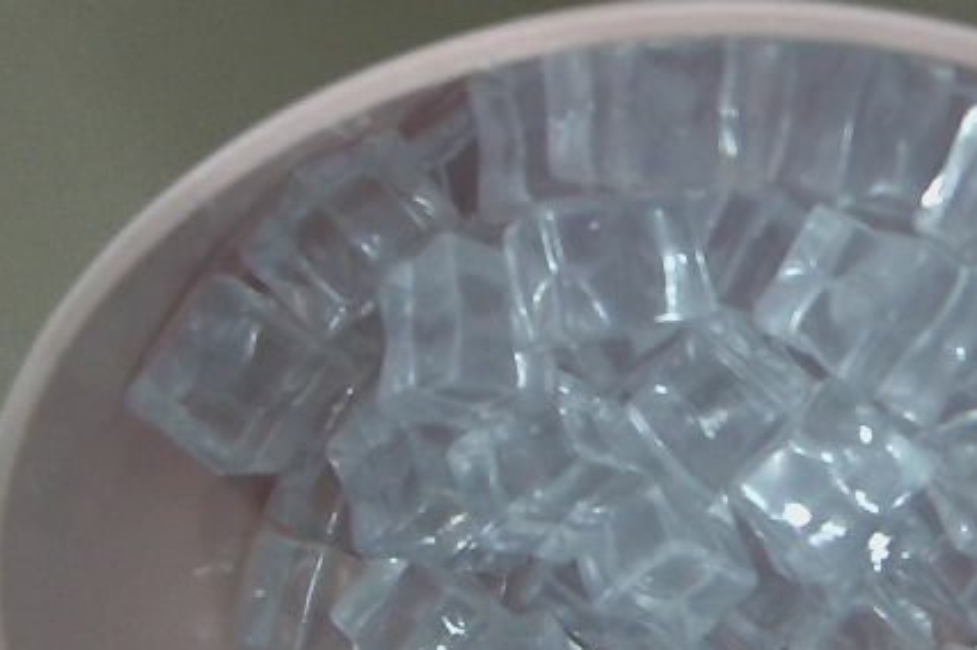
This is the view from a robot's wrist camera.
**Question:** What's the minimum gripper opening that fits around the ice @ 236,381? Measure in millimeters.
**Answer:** 30 millimeters

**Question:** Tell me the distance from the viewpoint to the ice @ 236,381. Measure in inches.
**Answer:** 6.5 inches

